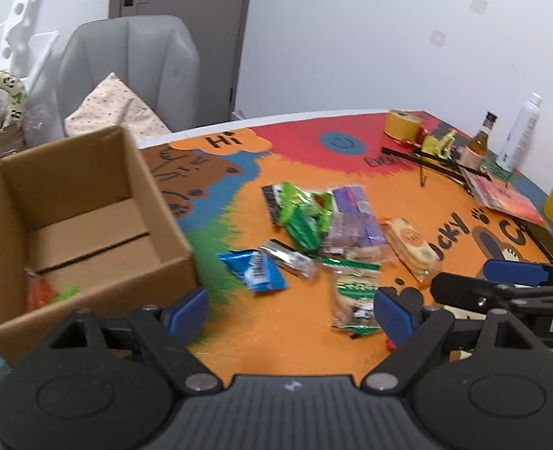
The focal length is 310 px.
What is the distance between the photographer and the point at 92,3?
3.675 ft

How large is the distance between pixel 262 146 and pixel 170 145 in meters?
0.15

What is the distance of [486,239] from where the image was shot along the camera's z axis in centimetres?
41.1

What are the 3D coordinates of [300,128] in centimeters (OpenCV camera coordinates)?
(4.7, -18.9, 58.3)

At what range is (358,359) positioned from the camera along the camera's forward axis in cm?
24.8

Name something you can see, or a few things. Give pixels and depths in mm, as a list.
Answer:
- cardboard box (88, 227): 300 mm
- table (279, 339): 255 mm
- orange packet (39, 296): 200 mm

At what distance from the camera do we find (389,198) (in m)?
0.45

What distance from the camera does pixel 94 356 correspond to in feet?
0.21

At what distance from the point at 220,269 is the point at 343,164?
0.970ft

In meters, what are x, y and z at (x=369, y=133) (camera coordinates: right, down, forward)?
(0.199, -0.198, 0.625)

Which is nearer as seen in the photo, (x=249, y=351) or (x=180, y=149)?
(x=249, y=351)

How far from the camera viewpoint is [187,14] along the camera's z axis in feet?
4.87

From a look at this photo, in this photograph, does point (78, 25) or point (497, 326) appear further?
point (78, 25)

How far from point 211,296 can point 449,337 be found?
23.0 centimetres

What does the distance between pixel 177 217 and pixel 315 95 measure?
49.47 inches

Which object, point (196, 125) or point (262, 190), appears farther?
point (196, 125)

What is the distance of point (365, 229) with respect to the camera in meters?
0.34

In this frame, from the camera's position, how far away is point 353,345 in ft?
0.85
